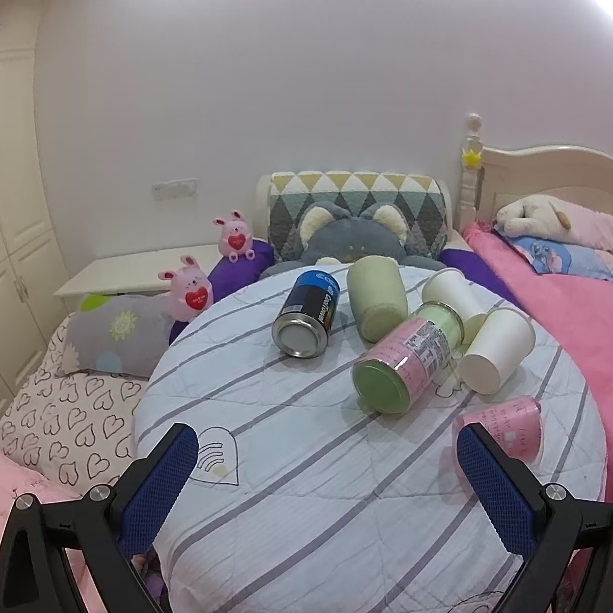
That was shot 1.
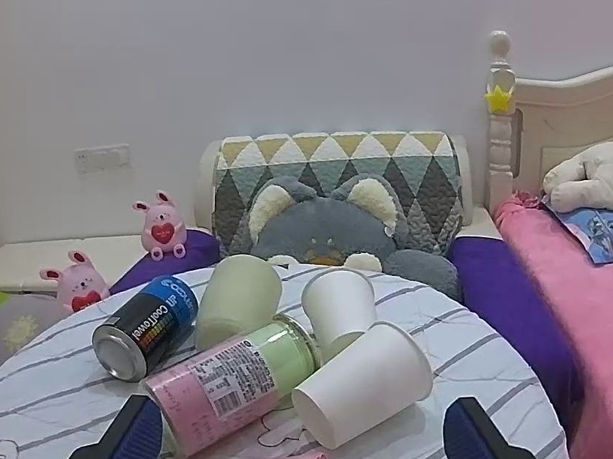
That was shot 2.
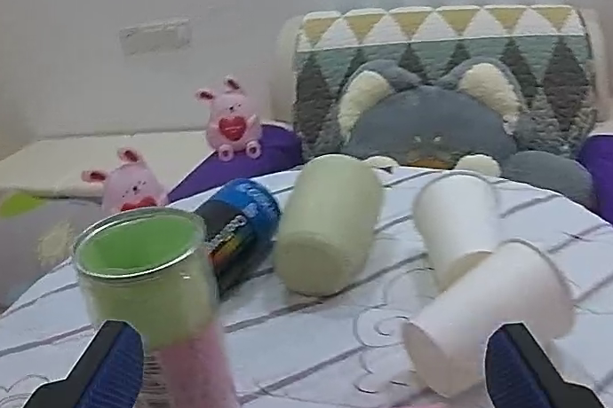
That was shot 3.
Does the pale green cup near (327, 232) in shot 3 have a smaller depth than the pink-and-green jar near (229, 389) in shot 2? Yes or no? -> no
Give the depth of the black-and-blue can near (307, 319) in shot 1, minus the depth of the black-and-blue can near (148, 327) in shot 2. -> -2.6 in
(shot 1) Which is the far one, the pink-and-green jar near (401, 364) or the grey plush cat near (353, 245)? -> the grey plush cat
